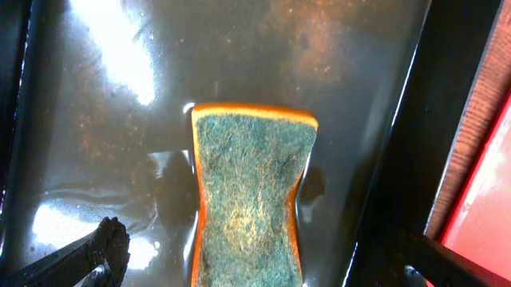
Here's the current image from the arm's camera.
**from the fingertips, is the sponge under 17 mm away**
No

